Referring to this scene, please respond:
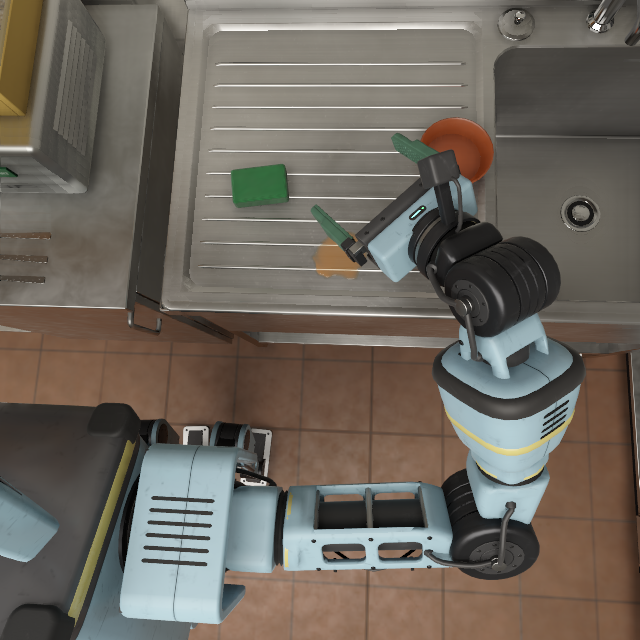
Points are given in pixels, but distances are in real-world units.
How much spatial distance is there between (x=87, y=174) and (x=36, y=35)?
0.219m

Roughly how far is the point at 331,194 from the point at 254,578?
1362 millimetres

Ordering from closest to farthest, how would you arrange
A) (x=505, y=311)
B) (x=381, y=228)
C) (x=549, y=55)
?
1. (x=505, y=311)
2. (x=381, y=228)
3. (x=549, y=55)

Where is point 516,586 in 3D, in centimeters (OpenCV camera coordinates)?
(65.3, 88.5, 153.9)

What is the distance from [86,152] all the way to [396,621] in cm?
163.2

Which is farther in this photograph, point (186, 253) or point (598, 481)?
point (598, 481)

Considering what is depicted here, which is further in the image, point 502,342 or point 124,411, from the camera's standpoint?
point 124,411

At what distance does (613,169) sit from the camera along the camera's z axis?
3.639ft

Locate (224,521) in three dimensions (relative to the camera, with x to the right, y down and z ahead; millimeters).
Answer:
(-100, 211, 485)

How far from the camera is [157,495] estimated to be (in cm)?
49.6

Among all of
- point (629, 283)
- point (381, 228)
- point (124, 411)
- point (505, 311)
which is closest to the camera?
point (505, 311)

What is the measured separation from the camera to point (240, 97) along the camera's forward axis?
2.911ft

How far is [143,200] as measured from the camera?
0.884 meters

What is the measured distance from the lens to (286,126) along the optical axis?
87.3 centimetres

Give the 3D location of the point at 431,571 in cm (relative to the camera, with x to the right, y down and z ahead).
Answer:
(37.6, 84.7, 156.1)

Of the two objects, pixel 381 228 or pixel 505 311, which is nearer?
pixel 505 311

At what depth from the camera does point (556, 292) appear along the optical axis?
0.382 m

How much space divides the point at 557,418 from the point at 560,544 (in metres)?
1.448

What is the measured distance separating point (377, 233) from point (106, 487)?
0.383 metres

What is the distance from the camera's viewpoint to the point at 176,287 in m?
0.828

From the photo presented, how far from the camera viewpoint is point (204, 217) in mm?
852

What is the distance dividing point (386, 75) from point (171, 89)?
18.34 inches

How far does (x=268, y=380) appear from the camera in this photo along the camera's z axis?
1692mm
